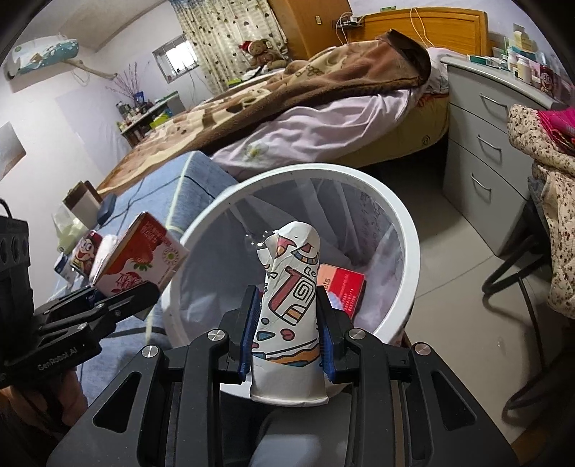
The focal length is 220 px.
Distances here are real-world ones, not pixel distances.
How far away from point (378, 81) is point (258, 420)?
82.1 centimetres

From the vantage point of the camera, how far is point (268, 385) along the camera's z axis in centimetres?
7.9

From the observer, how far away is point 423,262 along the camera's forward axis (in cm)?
61.5

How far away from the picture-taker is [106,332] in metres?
0.095

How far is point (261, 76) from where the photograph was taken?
52.62 inches

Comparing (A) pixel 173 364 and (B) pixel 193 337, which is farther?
(B) pixel 193 337

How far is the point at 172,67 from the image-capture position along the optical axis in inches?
72.41

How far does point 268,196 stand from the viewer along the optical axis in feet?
0.909

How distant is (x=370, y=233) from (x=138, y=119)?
2805 mm

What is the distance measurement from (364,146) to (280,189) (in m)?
0.405

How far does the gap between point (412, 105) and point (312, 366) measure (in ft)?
2.345

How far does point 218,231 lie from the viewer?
26.6cm

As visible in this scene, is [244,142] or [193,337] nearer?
[193,337]

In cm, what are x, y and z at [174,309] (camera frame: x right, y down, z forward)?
(-10.0, 6.6, 18.3)

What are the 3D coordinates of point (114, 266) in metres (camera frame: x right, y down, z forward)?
(-0.119, 0.019, 0.125)

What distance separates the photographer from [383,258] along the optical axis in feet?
0.698

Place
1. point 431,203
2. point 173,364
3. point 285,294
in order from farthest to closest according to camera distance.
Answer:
1. point 431,203
2. point 285,294
3. point 173,364

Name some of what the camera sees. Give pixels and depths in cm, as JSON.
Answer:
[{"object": "crumpled paper cup", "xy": [289, 313], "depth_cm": 9.2}]
